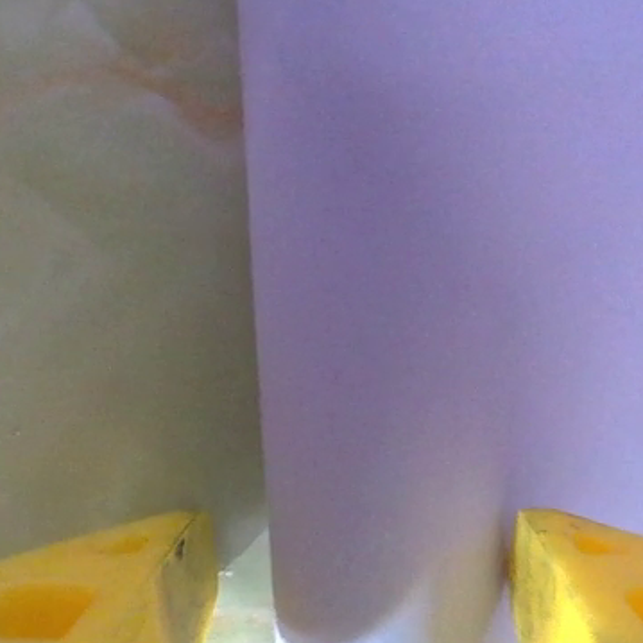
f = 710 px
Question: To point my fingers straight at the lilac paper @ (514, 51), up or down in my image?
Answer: up

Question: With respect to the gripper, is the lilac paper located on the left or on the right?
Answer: right

